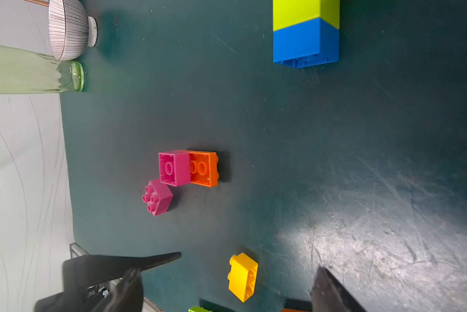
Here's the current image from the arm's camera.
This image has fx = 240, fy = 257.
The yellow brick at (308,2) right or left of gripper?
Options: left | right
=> right
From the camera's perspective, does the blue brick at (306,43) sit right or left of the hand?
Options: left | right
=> right
